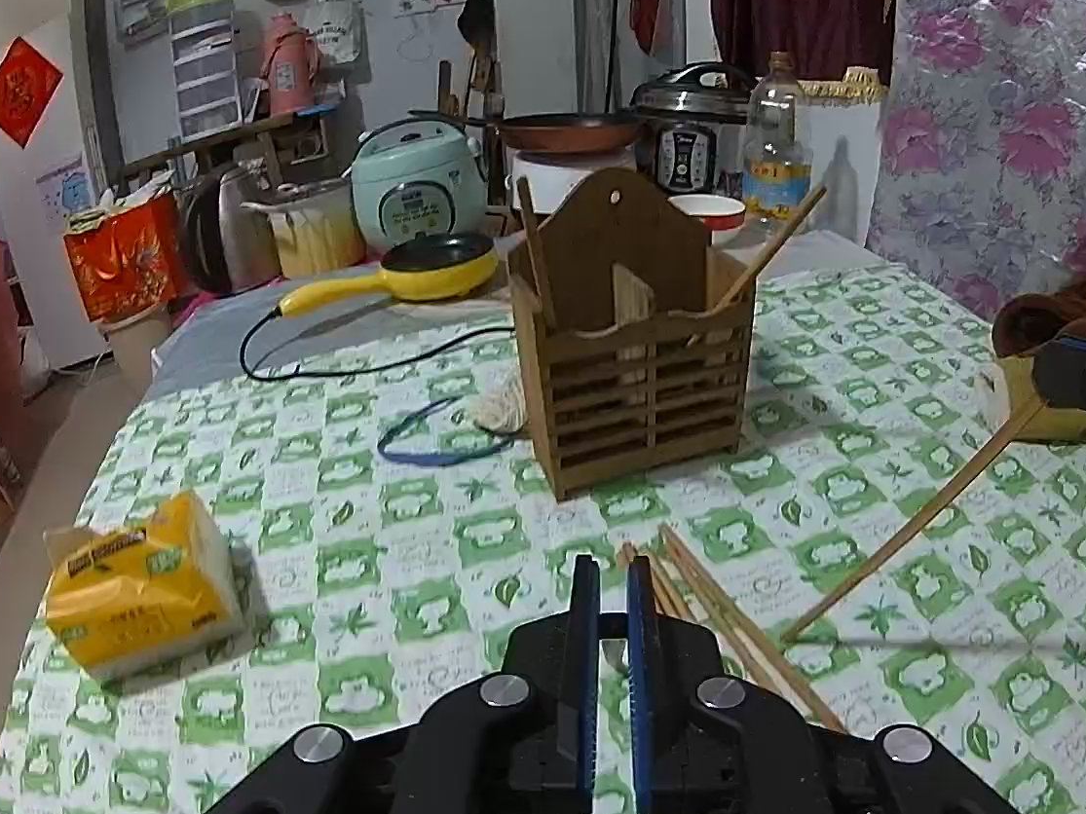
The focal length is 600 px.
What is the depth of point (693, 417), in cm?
40.3
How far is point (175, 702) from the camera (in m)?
0.247
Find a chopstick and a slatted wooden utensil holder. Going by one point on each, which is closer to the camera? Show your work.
Chopstick: pixel (720, 607), depth ≈ 32.0 cm
Slatted wooden utensil holder: pixel (634, 383), depth ≈ 37.4 cm
Comparison: 32.0 < 37.4
Closer: chopstick
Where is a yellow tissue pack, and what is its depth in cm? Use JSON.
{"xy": [141, 594], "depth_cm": 24.6}
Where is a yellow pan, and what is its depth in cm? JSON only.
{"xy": [428, 269], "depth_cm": 66.9}
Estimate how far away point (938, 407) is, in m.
0.468
